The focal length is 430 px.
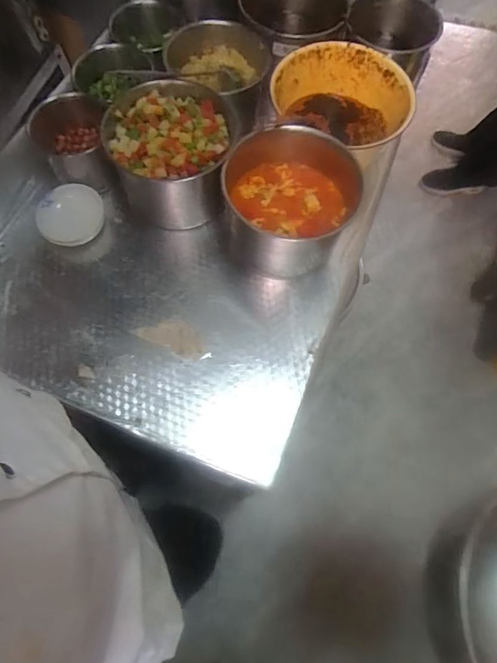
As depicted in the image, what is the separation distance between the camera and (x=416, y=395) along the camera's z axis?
1.305 meters

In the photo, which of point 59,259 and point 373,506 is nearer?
point 59,259

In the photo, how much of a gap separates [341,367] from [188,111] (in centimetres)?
93.0

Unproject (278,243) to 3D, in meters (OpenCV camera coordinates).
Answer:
(0.036, -0.103, 0.511)

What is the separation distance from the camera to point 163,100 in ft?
1.800

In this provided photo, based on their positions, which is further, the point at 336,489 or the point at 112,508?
the point at 336,489

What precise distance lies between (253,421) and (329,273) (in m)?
0.227

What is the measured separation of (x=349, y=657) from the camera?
105.2 centimetres

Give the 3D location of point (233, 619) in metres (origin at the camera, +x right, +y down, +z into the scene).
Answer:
(-0.039, 0.729, 1.097)

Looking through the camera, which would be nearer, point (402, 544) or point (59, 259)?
point (59, 259)

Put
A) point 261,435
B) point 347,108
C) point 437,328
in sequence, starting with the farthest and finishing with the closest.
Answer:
point 437,328
point 347,108
point 261,435

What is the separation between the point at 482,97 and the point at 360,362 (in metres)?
1.117

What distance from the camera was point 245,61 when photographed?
25.44 inches

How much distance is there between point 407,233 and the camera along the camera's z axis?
146.6 centimetres

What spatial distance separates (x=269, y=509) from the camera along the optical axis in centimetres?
118.7

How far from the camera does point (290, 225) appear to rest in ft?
1.841

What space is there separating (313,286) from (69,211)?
34.6 centimetres

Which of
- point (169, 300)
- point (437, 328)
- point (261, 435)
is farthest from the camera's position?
point (437, 328)

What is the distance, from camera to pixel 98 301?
22.37 inches

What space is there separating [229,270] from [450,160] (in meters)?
1.249

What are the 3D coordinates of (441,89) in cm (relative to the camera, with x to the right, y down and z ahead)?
(71.6, -90.0, 161.0)

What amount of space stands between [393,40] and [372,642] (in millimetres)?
1278

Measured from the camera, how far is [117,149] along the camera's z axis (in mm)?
546
